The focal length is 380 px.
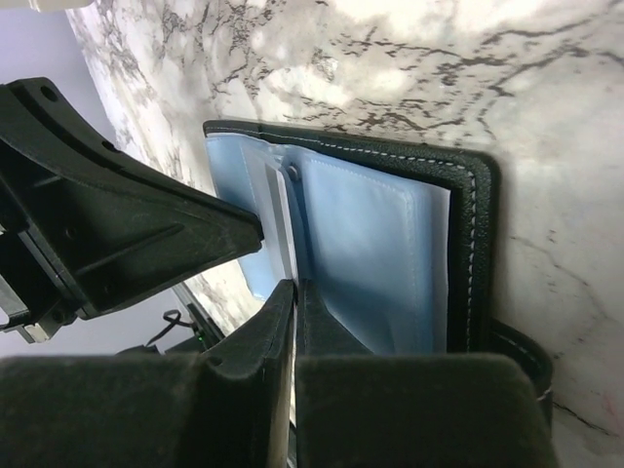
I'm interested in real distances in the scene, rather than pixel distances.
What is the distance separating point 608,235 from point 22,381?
0.082 m

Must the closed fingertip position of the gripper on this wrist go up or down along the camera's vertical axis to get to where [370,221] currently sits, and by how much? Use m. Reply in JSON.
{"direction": "up", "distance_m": 0.024}

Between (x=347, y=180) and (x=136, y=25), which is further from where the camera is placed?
(x=136, y=25)

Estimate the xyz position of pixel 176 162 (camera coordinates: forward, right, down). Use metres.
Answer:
(0.312, -0.113, -0.060)

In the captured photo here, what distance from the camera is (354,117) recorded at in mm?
107

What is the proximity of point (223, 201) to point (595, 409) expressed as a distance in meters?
0.155

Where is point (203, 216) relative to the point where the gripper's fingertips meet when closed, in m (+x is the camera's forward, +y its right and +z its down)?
(0.023, -0.044, -0.028)

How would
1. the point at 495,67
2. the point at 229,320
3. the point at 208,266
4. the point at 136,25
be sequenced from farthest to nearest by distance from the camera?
the point at 229,320 → the point at 136,25 → the point at 208,266 → the point at 495,67

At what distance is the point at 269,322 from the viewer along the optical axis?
0.320 ft

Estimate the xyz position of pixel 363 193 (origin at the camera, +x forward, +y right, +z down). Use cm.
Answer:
(10.5, 1.3, -1.2)

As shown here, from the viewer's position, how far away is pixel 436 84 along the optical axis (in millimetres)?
80

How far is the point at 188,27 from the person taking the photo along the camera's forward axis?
0.182m

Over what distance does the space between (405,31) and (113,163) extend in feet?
0.457

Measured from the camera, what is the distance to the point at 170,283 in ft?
0.582

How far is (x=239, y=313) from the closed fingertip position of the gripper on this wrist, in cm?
20.5

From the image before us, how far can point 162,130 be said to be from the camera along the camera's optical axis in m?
0.312

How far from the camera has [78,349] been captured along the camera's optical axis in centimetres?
73.2

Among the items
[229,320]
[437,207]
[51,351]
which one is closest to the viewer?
[437,207]

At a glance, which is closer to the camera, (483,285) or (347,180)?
(483,285)

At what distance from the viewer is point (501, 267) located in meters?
0.084

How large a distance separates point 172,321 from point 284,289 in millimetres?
529

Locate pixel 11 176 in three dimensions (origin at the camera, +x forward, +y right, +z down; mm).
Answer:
(144, -115, -22)

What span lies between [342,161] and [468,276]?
4.8cm

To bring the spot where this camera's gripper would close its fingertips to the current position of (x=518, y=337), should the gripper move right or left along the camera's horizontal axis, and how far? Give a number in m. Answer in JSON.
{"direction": "right", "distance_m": 0.053}

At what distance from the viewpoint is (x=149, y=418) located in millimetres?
31

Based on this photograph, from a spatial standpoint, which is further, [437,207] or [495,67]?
[437,207]

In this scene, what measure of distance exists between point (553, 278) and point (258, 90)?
11.9 cm
